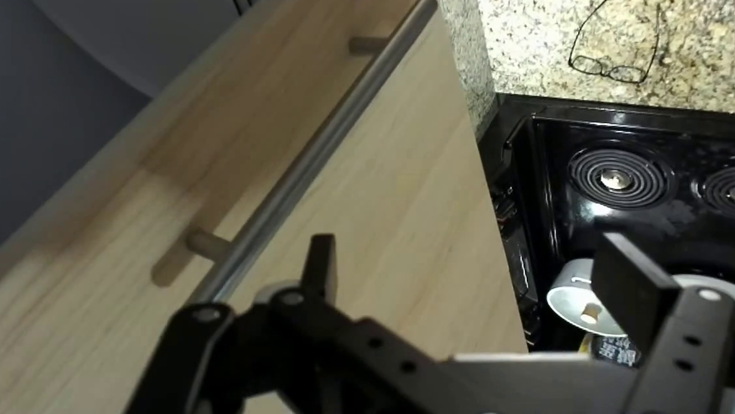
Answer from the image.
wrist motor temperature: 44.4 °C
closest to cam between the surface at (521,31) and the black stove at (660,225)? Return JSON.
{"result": "surface at (521,31)"}
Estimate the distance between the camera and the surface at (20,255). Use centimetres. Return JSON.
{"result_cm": 14.5}
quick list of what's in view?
A light wood panel with a long metal bar handle, a black coil-burner stove, a pair of glasses on a speckled granite surface, some light-coloured round cookware, and the black gripper.
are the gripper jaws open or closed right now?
Open
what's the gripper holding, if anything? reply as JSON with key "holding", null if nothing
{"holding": null}
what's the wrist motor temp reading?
The wrist motor temperature reads 44.4 °C.
